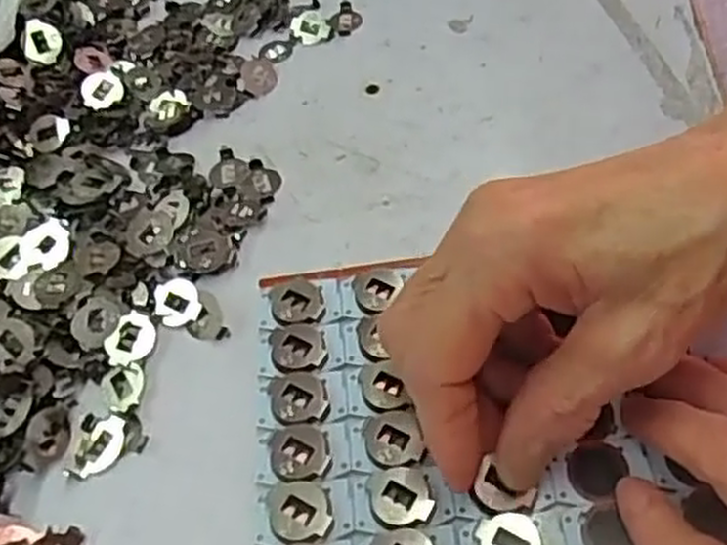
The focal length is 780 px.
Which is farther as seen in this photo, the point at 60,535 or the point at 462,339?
the point at 60,535

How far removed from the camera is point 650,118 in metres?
0.312

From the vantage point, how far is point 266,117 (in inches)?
13.41

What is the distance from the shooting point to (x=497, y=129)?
320 mm

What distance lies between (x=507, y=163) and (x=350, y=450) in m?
0.131

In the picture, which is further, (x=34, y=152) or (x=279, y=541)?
(x=34, y=152)

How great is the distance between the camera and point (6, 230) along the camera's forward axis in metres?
0.313

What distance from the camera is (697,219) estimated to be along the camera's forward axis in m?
0.189

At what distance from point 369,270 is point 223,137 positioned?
10.0 cm

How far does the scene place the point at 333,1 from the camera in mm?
380

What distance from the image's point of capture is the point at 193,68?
362 millimetres

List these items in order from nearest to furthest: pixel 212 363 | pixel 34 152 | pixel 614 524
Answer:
pixel 614 524
pixel 212 363
pixel 34 152

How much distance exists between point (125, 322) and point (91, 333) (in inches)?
0.47

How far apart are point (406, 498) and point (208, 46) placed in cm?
23.6

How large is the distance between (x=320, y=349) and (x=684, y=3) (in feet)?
0.780

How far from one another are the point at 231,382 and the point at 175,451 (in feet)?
0.089

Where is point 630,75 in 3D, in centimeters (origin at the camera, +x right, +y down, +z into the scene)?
(11.8, -8.7, 32.7)

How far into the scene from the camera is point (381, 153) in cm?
32.2

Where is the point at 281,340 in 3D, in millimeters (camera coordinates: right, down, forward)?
(-26, 22, 271)

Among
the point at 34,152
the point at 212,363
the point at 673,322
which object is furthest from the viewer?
the point at 34,152

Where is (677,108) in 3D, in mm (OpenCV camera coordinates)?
(132, -69, 313)

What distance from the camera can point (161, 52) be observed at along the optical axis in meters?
0.366

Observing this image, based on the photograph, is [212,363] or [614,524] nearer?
[614,524]
